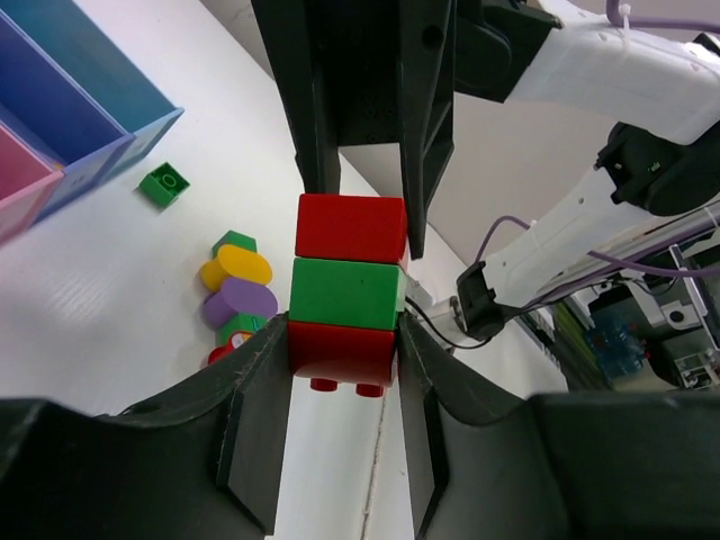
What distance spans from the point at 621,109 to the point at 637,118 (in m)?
0.02

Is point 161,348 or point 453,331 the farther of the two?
point 453,331

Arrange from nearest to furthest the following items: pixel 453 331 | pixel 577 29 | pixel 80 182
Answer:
pixel 577 29
pixel 80 182
pixel 453 331

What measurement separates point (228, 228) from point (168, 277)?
105 mm

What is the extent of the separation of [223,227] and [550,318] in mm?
1078

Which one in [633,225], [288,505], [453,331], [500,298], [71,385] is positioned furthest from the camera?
[453,331]

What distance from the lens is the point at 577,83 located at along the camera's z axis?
30.5 cm

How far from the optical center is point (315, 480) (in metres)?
0.42

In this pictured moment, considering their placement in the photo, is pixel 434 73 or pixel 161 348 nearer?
pixel 434 73

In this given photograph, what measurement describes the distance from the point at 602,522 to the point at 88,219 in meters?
0.42

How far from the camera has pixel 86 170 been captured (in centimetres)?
32.4

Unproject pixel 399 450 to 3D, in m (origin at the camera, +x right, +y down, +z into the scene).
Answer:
(0.043, 0.215, 0.525)

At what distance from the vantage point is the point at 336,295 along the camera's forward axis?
0.13 m

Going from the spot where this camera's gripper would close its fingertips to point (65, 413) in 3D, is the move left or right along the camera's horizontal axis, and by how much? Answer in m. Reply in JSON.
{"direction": "left", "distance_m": 0.020}

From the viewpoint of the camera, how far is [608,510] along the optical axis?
0.03 metres

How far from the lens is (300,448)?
42.2 cm

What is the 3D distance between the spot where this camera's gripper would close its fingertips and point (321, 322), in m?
0.02

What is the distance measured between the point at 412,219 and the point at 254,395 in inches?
3.92

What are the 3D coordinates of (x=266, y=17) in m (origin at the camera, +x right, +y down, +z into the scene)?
(-0.038, -0.097, 0.167)

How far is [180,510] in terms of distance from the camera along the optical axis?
62 millimetres

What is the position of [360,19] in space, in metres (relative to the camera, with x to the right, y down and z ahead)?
(-0.002, -0.105, 0.183)

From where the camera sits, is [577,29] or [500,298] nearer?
[577,29]

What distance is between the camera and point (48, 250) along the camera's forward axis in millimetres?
334

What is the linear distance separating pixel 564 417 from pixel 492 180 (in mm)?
833

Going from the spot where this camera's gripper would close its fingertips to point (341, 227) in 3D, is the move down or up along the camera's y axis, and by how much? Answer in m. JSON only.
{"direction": "up", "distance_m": 0.031}

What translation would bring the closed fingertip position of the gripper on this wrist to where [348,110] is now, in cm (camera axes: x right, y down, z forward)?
(-0.1, -9.7, 6.7)

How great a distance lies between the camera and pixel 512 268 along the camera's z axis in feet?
1.73
